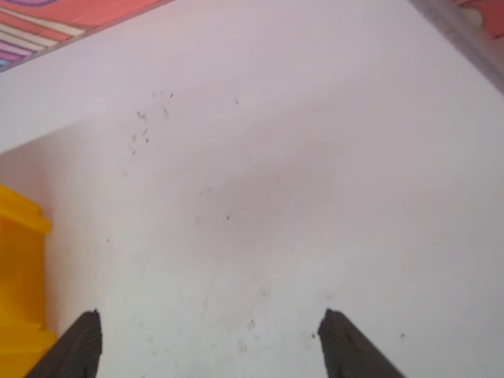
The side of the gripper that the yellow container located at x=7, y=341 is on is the left.
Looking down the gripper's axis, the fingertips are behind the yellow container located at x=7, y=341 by 6.4 cm.
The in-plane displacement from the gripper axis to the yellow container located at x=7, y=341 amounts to 12.3 cm left and 10.0 cm down.
